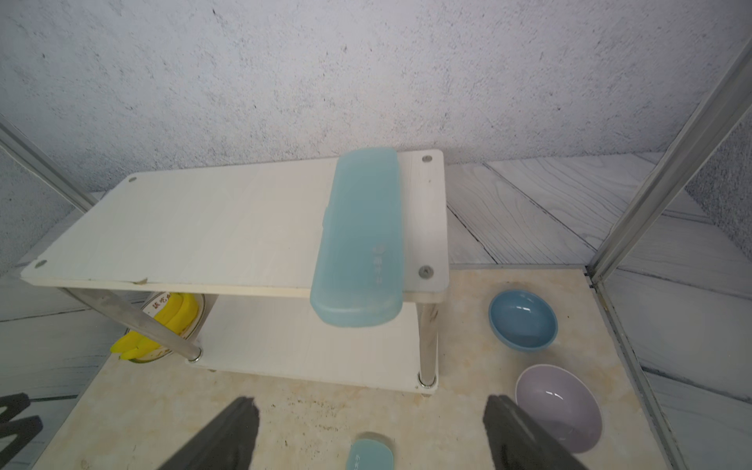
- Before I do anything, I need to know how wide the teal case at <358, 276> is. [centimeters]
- 7.5cm
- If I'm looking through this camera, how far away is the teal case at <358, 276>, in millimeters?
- 210mm
